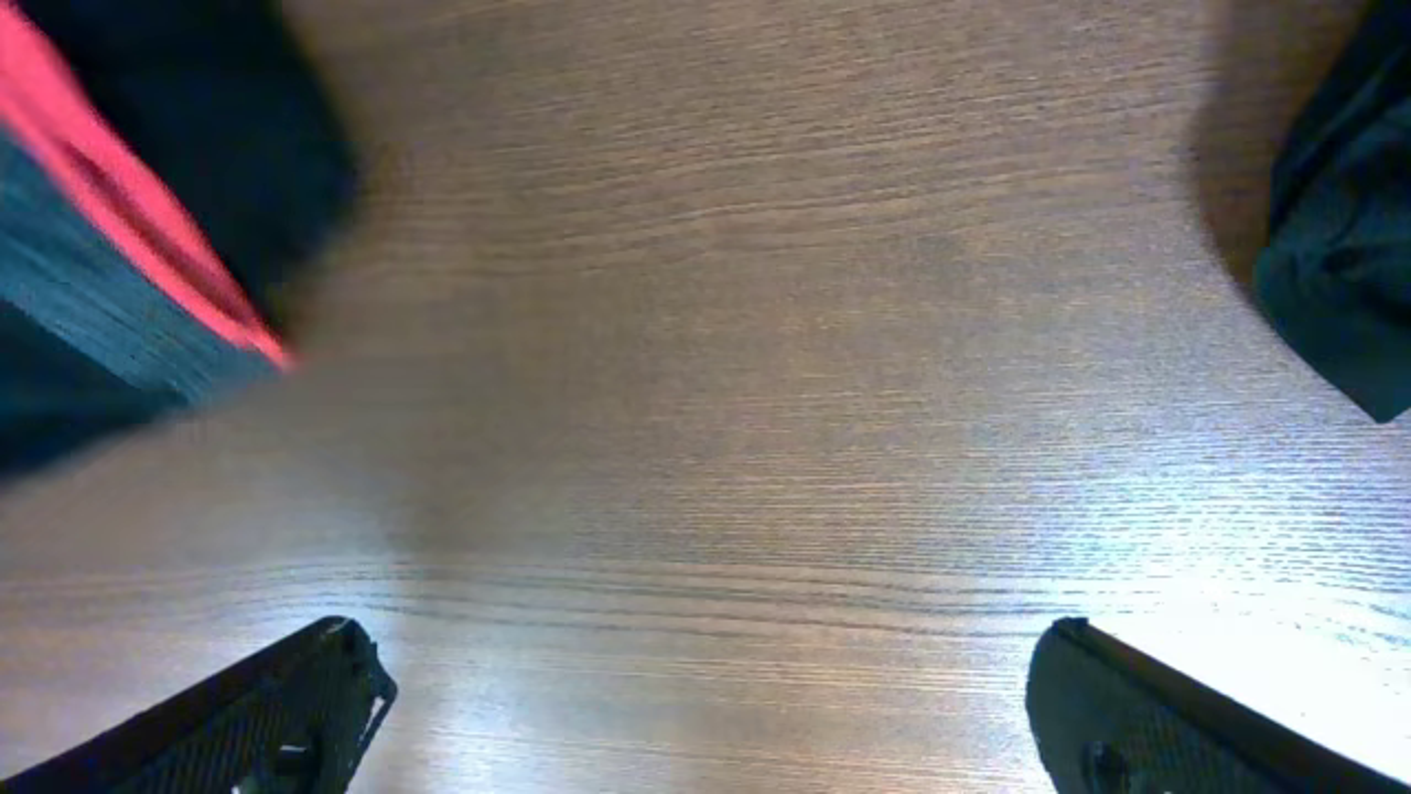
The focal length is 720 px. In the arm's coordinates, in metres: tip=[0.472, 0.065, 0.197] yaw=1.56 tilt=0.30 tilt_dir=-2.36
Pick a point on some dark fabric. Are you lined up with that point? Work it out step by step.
Dark fabric: at (1334, 261)
Going straight down, the gripper lands at: (810, 373)
Offset right in the image ≈ 0.168 m
Offset up in the image ≈ 0.047 m
Image right, in the arm's axes = (cos(yaw), sin(yaw)) = (cos(1.56), sin(1.56)) = (0.011, 1.000)
Image up, in the arm's axes = (-sin(yaw), cos(yaw)) = (-1.000, 0.011)
Move = offset right × image right + offset up × image up = 0.168 × (0.011, 1.000) + 0.047 × (-1.000, 0.011) = (-0.045, 0.169) m
Target = tip + move = (0.472, 0.065) + (-0.045, 0.169) = (0.427, 0.234) m
Length of the move = √((-0.045)² + 0.169²) = 0.175 m
Lined up (within 0.02 m)? 0.175 ≥ 0.02, so no
